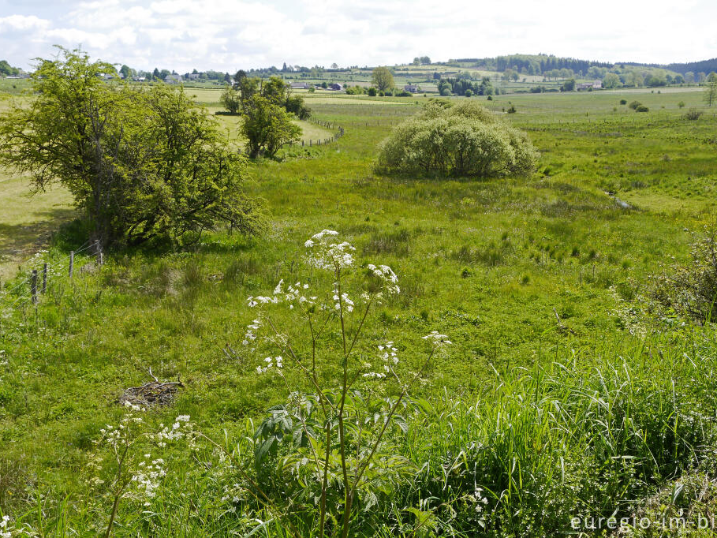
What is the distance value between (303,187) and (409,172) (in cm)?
963

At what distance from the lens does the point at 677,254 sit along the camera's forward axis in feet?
53.2

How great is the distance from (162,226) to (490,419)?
16316 millimetres

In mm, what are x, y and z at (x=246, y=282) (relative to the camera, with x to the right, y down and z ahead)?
(-3661, 424, 14825)

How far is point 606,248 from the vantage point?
57.7ft

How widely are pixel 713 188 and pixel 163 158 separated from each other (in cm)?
3226

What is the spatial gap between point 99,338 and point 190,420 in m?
4.31

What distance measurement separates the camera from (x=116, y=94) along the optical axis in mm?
18405

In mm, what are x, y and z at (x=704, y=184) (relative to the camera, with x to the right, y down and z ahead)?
(23476, -5753, 29408)

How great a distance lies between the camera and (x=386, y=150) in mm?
36000

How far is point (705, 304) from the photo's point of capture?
9.27 metres

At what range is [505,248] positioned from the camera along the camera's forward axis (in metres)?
17.9

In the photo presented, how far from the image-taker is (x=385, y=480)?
383 centimetres

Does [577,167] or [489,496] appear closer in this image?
[489,496]

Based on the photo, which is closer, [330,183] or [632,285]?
[632,285]

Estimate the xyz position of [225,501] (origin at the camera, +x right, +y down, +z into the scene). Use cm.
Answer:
(-127, 224, 436)

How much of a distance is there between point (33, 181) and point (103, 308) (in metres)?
11.4

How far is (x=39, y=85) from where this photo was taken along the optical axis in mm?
17658

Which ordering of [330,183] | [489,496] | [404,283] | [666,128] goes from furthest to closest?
[666,128] > [330,183] > [404,283] > [489,496]

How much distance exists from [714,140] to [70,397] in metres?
63.5

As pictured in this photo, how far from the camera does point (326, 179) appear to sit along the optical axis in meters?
32.1

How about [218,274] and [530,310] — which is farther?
[218,274]

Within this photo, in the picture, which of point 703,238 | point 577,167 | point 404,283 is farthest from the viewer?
point 577,167
